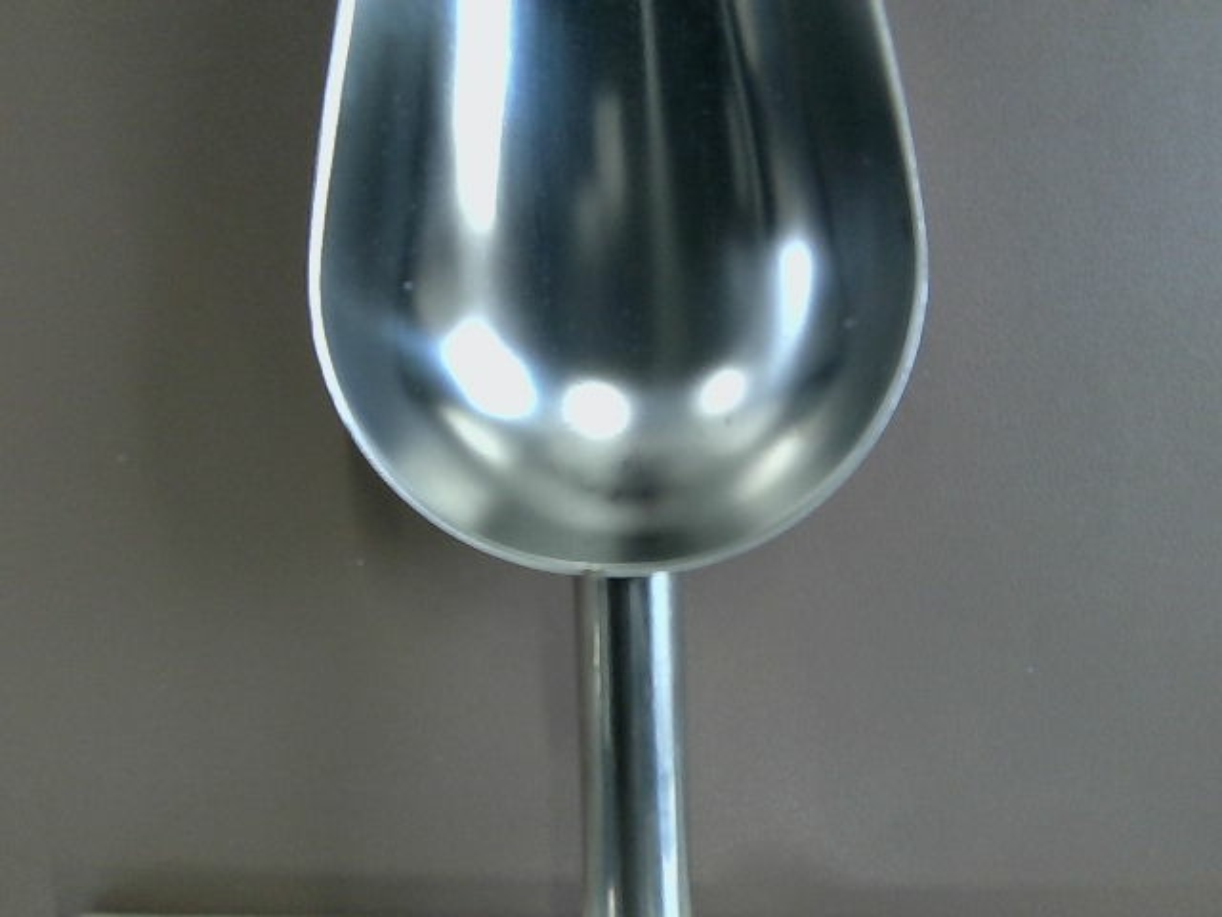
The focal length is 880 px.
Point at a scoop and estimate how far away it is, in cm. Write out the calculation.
Position in the image: (617, 234)
Opposite edges: (369, 458), (860, 458)
Size in the image = 860 - 369 = 491 px
Real size ≈ 7.8 cm
Depth = focal length × real size / size in the image = 880 × 7.8 / 491 = 14.0 cm
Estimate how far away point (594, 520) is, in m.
0.146
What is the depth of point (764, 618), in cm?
19.3
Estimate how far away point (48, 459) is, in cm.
18.9
